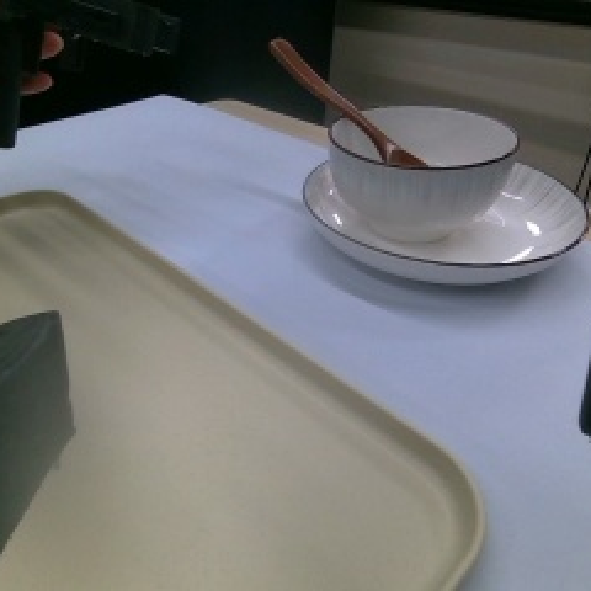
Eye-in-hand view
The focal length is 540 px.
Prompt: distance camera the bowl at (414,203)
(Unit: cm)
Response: 30.0 centimeters

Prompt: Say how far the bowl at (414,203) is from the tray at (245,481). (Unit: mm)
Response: 179 millimeters

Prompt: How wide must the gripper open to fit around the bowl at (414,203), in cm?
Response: 9.9 centimeters

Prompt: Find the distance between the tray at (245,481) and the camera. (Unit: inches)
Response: 8.1 inches

